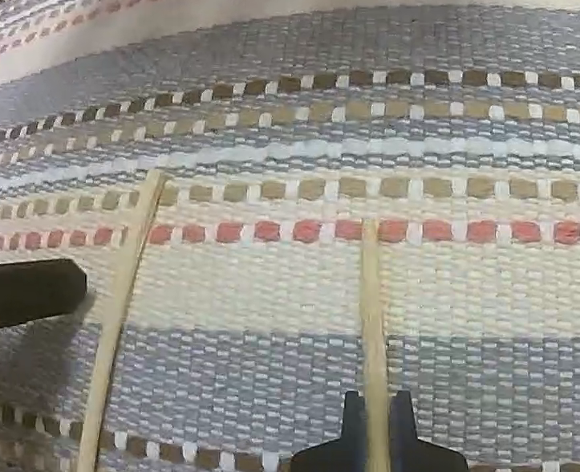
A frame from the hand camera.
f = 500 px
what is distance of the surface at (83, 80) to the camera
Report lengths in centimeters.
roughly 21.3 cm
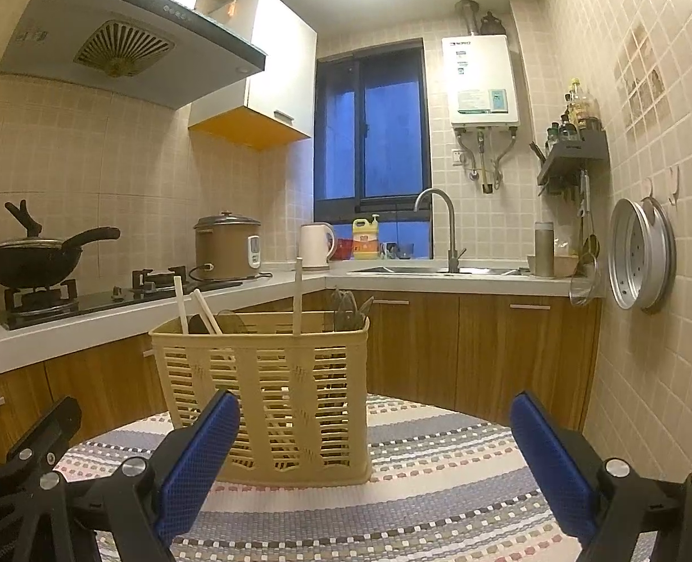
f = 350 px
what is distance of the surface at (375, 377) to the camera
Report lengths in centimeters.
roughly 130.9 cm
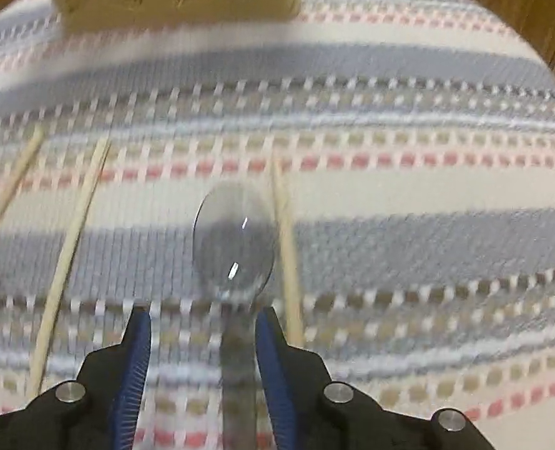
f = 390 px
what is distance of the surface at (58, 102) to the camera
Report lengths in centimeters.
roughly 21.3 cm
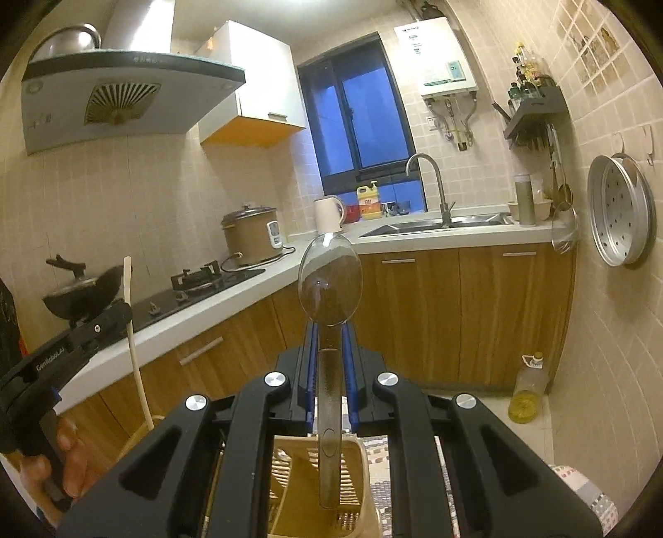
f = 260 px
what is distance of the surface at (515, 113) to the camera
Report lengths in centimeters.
roughly 59.9 cm
